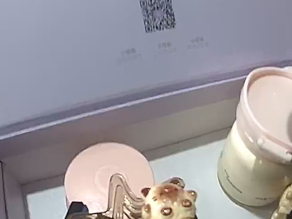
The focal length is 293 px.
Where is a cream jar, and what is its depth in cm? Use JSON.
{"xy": [260, 159], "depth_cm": 14.6}
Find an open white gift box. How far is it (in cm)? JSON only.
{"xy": [8, 207], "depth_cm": 15.3}
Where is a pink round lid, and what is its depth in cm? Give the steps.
Position in the image: (93, 173)
Opposite edges: (64, 192), (145, 157)
Size in the image = √((145 - 64)² + (192 - 157)²) = 88 px
True size ≈ 5.0 cm
Distance = focal length × true size / size in the image = 293 × 5.0 / 88 = 16.6 cm
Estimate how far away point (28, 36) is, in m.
0.141
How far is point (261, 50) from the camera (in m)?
0.174
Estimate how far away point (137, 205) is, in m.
0.102
